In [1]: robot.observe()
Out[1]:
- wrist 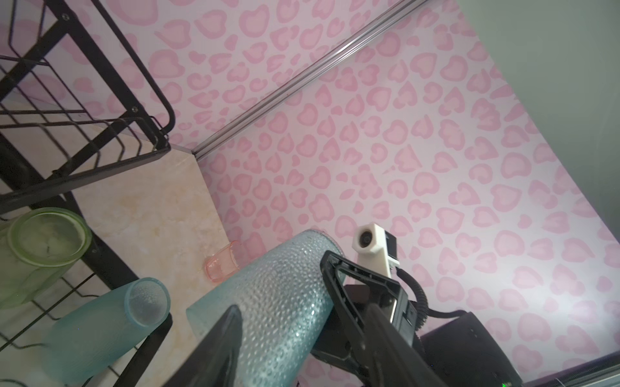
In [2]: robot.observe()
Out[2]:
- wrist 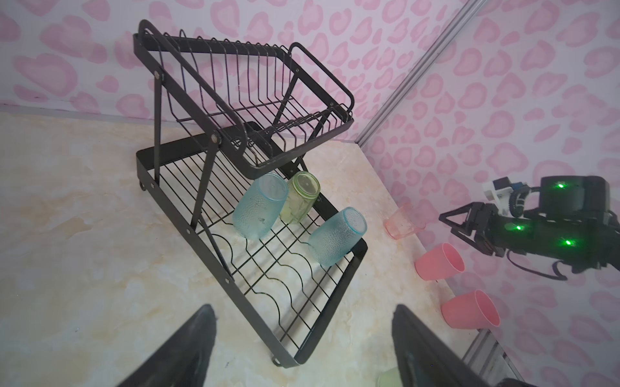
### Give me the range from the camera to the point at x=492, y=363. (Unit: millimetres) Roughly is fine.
About 581 mm

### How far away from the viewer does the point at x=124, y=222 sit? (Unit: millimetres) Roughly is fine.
About 356 mm

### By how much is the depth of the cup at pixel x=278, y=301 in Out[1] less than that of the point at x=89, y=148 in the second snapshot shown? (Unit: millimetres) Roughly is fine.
256 mm

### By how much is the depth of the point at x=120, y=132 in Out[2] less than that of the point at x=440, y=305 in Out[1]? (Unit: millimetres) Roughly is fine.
177 mm

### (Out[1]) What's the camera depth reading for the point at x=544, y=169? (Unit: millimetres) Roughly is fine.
About 567 mm

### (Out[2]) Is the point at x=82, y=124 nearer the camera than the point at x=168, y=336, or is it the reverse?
The point at x=168, y=336

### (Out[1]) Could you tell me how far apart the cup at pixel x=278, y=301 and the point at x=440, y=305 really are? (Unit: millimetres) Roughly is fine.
About 673 mm

